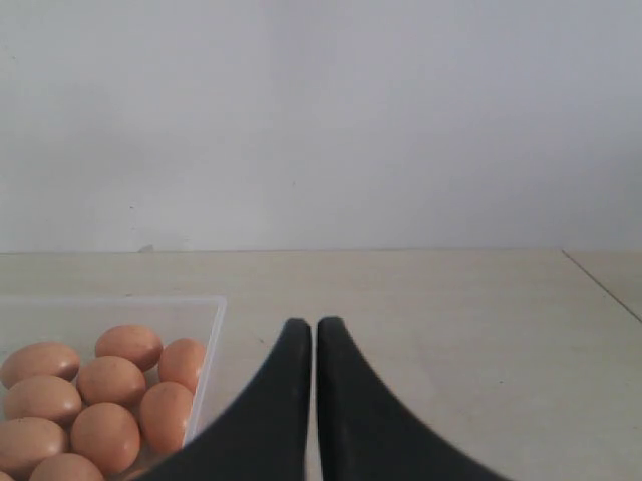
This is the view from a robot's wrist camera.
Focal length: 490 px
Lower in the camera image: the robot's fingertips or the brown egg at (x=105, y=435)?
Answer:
The brown egg at (x=105, y=435) is lower in the camera image.
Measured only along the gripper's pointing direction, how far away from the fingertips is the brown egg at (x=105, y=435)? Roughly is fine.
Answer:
0.16 meters in the pointing direction.
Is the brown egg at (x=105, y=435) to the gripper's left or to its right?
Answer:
For the brown egg at (x=105, y=435), it's left.
